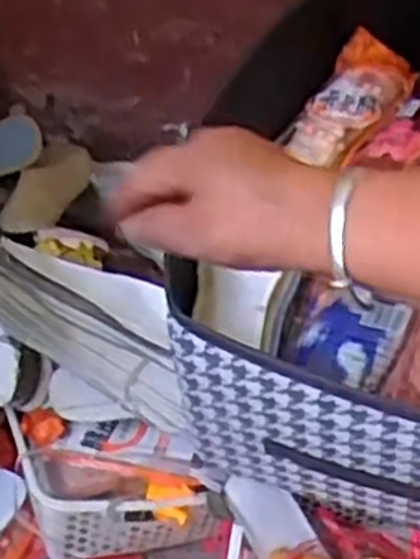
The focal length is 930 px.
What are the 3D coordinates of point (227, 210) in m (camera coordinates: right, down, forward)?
(0.008, -0.030, 0.430)

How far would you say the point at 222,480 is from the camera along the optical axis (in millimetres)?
736

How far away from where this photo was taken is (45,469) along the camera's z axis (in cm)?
77.2

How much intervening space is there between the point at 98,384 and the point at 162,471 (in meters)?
0.089

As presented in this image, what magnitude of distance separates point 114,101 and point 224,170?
755 millimetres

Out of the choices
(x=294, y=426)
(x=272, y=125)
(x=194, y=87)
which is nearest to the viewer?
(x=294, y=426)

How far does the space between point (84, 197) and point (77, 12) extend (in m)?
0.209

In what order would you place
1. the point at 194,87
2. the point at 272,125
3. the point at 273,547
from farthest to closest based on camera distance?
the point at 194,87
the point at 272,125
the point at 273,547

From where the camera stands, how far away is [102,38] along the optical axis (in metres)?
1.127

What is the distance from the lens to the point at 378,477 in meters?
0.606

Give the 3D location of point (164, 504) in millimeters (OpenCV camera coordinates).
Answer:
(-38, 183, 745)

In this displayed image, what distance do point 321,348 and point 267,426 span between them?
75 mm

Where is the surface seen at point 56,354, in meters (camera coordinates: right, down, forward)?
(-0.125, 0.062, 0.768)

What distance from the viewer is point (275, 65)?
2.884 ft

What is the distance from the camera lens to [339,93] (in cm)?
84.3

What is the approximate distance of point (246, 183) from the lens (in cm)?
42.5

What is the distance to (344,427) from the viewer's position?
1.873ft

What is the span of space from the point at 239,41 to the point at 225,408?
1.957 ft

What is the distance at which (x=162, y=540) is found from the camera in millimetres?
808

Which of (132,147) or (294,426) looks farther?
(132,147)

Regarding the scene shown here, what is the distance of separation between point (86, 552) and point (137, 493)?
6.8cm

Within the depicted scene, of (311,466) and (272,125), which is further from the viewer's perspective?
(272,125)
